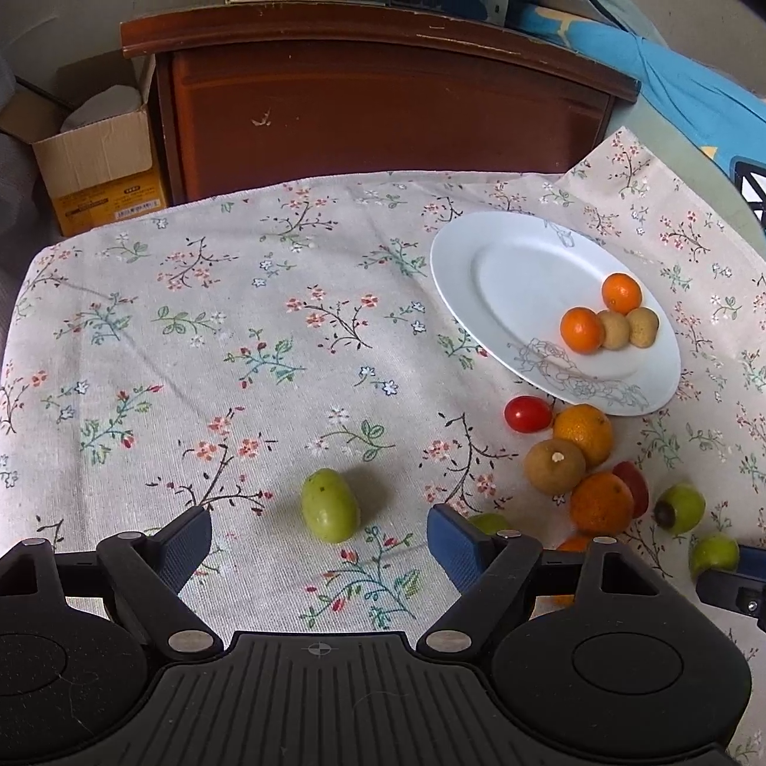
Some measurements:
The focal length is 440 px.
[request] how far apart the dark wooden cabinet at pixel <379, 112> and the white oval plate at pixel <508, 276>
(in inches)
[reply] I'd say 6.7 in.
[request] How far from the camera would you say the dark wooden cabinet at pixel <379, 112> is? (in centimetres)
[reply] Maybe 29.7 cm.
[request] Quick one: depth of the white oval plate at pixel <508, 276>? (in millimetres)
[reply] Close to 286 mm.
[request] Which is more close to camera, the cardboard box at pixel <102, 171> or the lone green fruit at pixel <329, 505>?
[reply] The lone green fruit is nearer.
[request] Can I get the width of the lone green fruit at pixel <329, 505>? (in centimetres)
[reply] Roughly 2.3 cm.
